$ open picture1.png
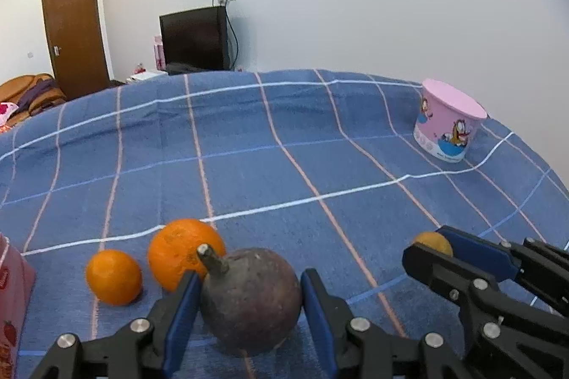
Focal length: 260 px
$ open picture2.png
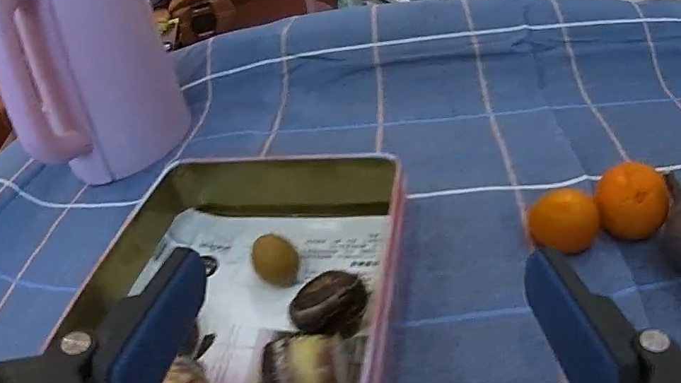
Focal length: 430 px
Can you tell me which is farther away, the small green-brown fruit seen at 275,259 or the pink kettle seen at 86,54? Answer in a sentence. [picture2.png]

Ranking the small green-brown fruit seen at 275,259 and the pink kettle seen at 86,54 by depth, the farther comes out as the pink kettle.

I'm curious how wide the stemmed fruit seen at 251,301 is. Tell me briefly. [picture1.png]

The stemmed fruit seen at 251,301 is roughly 1.7 inches across.

